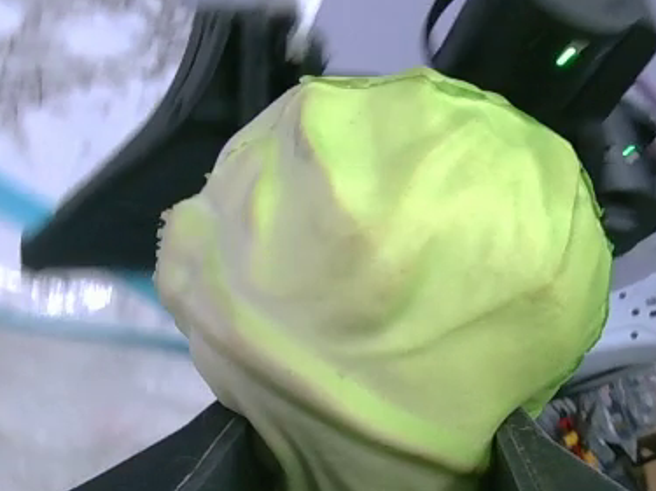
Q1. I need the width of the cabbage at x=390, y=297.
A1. In reality, the cabbage at x=390, y=297 is 6.9 cm wide.

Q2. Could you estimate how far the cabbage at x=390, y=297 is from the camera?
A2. From the viewpoint of this photo, the cabbage at x=390, y=297 is 10.0 cm away.

